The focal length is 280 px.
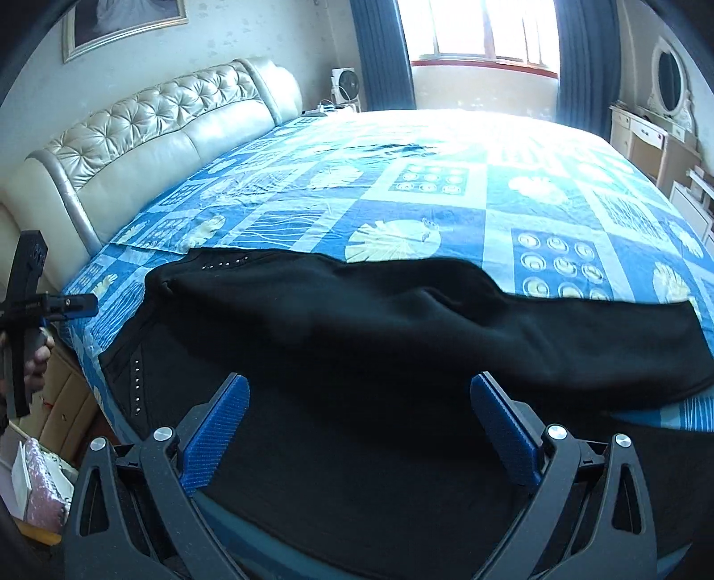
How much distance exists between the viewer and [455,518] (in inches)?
5.12

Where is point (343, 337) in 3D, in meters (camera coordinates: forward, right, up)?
(0.214, -0.013, -0.030)

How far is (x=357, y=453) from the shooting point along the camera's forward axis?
0.579 feet

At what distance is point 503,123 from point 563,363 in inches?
44.73

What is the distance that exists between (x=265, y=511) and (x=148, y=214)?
3.405 feet

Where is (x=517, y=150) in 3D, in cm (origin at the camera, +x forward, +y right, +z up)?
(60.1, 44.9, 42.6)

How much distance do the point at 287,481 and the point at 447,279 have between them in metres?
0.213

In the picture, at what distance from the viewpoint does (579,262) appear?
0.275m

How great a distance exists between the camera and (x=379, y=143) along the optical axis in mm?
727

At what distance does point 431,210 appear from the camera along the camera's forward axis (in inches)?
15.93

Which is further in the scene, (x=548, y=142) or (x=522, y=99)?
(x=522, y=99)

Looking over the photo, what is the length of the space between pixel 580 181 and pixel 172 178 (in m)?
1.421

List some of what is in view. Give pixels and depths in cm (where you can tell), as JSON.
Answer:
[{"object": "window", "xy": [483, 31]}, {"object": "tufted cream headboard", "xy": [147, 133]}, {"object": "blue patchwork cover", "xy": [446, 214], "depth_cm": 39.2}]

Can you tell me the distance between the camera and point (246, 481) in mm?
164

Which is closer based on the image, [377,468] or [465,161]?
[377,468]

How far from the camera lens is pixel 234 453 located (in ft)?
0.593

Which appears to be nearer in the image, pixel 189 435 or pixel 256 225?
pixel 189 435

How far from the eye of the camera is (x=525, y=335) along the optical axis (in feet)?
0.658
